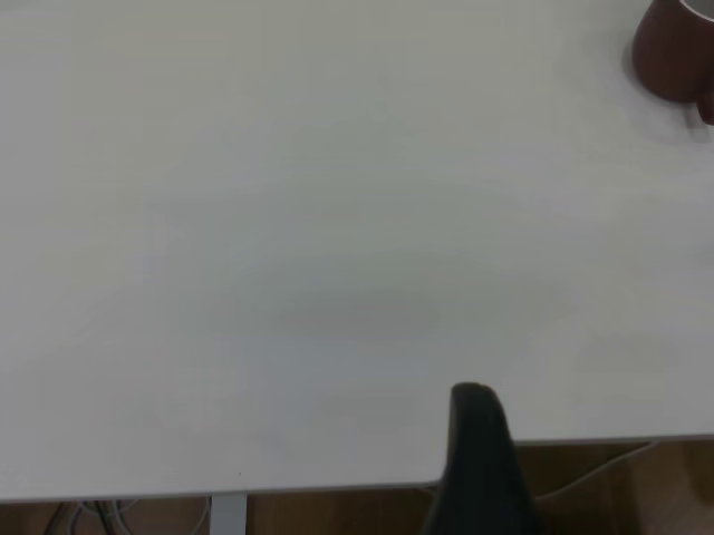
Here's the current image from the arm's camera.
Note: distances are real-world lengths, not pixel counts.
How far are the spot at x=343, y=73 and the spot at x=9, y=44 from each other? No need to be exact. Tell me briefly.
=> Just about 29 centimetres.
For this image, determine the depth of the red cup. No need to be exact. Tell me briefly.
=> About 54 centimetres.
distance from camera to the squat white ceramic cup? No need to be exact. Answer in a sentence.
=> No squat white ceramic cup in view, so I can't say.
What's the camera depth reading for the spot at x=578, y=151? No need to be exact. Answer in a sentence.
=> The spot at x=578, y=151 sits about 55 centimetres away.
